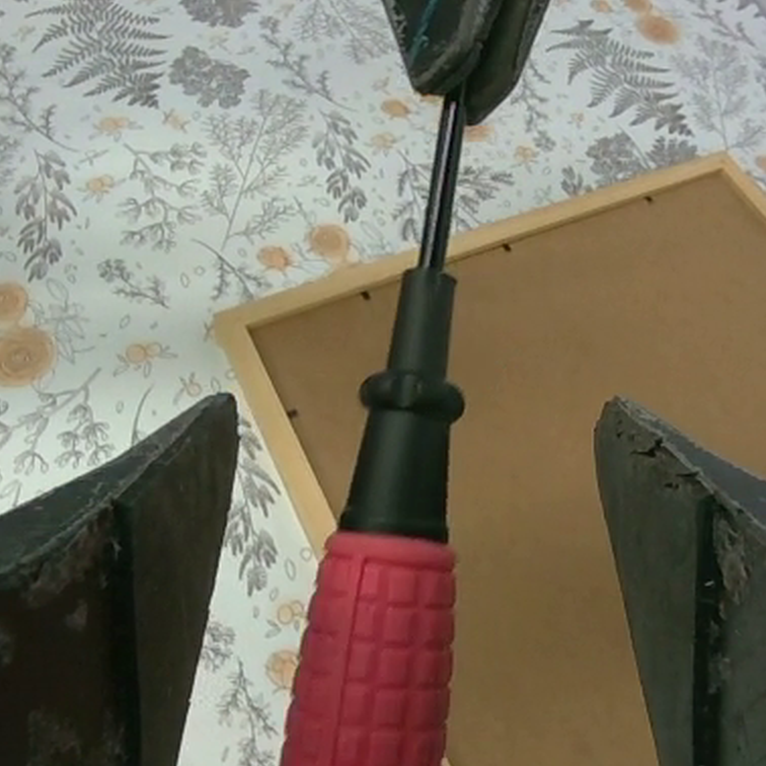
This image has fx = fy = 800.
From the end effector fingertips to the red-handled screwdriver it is 6 centimetres.
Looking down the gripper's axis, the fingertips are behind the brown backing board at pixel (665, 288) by 28 centimetres.
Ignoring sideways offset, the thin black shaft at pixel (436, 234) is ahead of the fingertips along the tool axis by 1 centimetre.
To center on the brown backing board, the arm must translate right.
